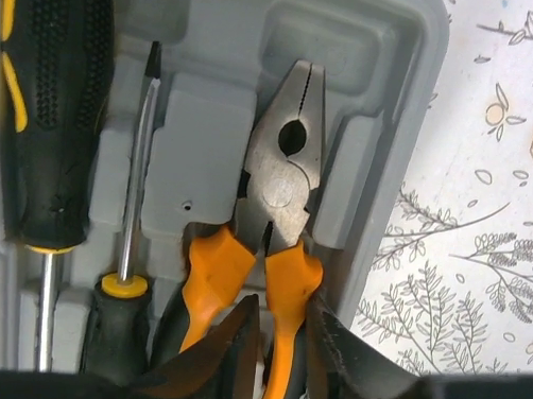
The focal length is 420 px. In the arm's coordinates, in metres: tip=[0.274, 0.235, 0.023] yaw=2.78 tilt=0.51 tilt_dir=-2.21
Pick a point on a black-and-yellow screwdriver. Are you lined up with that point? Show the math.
Black-and-yellow screwdriver: at (56, 36)
Spot straight below the gripper: (281, 306)
Error right in the picture ≈ -0.056 m
Error up in the picture ≈ 0.086 m
Picture right, in the arm's axes = (cos(yaw), sin(yaw)) = (cos(2.78), sin(2.78)) = (-0.935, 0.354)
Picture up, in the arm's axes = (-sin(yaw), cos(yaw)) = (-0.354, -0.935)
Move = error right * picture right + error up * picture up = -0.056 * (-0.935, 0.354) + 0.086 * (-0.354, -0.935) = (0.022, -0.100) m
Target = tip + move = (0.274, 0.235) + (0.022, -0.100) = (0.296, 0.135) m
Distance to move = sqrt(0.022^2 + (-0.100)^2) = 0.102 m
Lined up (within 0.02 m)? 0.102 >= 0.02, so no
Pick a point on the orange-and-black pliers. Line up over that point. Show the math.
Orange-and-black pliers: at (282, 163)
Spot straight below the gripper: (281, 306)
Error right in the picture ≈ 0.000 m
Error up in the picture ≈ 0.051 m
Picture right, in the arm's axes = (cos(yaw), sin(yaw)) = (cos(2.78), sin(2.78)) = (-0.935, 0.354)
Picture up, in the arm's axes = (-sin(yaw), cos(yaw)) = (-0.354, -0.935)
Move = error right * picture right + error up * picture up = 0.000 * (-0.935, 0.354) + 0.051 * (-0.354, -0.935) = (-0.018, -0.048) m
Target = tip + move = (0.274, 0.235) + (-0.018, -0.048) = (0.256, 0.187) m
Distance to move = sqrt((-0.018)^2 + (-0.048)^2) = 0.051 m
Already lined up (within 0.02 m)? 0.051 >= 0.02, so no
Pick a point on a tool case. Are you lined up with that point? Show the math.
Tool case: at (230, 45)
Spot straight below the gripper: (281, 306)
Error right in the picture ≈ -0.013 m
Error up in the picture ≈ 0.086 m
Picture right, in the arm's axes = (cos(yaw), sin(yaw)) = (cos(2.78), sin(2.78)) = (-0.935, 0.354)
Picture up, in the arm's axes = (-sin(yaw), cos(yaw)) = (-0.354, -0.935)
Move = error right * picture right + error up * picture up = -0.013 * (-0.935, 0.354) + 0.086 * (-0.354, -0.935) = (-0.018, -0.085) m
Target = tip + move = (0.274, 0.235) + (-0.018, -0.085) = (0.256, 0.150) m
Distance to move = sqrt((-0.018)^2 + (-0.085)^2) = 0.087 m
Lined up (within 0.02 m)? 0.087 >= 0.02, so no
